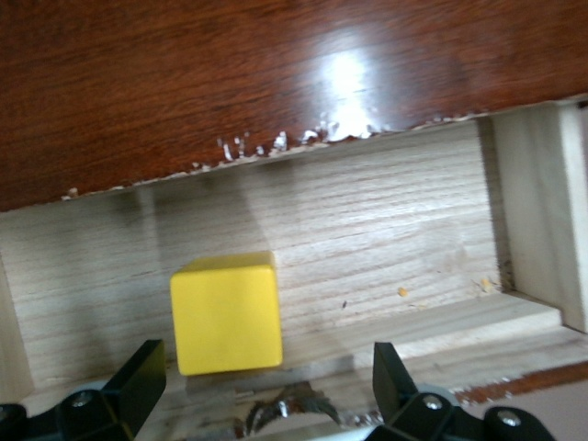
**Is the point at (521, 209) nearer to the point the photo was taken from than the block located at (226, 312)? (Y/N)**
N

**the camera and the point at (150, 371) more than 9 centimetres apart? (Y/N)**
Y

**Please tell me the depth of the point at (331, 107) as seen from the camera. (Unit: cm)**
12.7 centimetres

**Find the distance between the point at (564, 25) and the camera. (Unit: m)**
0.130 metres

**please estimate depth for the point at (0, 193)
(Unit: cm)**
12.2 centimetres

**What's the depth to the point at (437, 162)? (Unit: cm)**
21.9 centimetres

